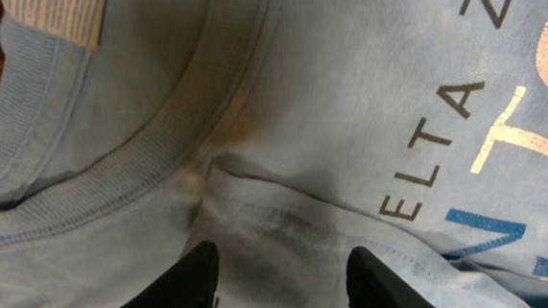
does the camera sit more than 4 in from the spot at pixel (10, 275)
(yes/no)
yes
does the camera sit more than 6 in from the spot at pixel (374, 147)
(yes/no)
no
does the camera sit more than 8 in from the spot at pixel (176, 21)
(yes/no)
no
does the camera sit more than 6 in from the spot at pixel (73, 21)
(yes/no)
no
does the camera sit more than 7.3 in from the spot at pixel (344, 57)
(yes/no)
no
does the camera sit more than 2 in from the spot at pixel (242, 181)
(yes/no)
yes
